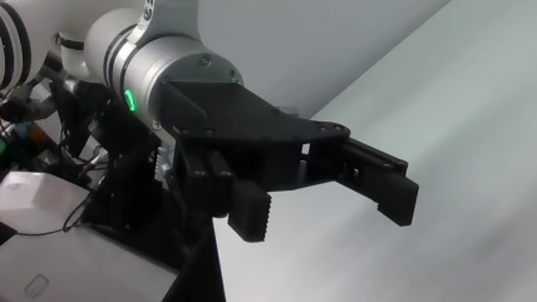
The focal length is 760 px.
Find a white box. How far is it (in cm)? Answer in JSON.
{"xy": [37, 198], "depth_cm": 179.0}
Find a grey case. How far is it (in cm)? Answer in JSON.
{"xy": [73, 287], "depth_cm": 170.1}
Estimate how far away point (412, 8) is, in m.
0.852
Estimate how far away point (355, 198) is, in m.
0.591
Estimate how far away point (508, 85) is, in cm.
58.0
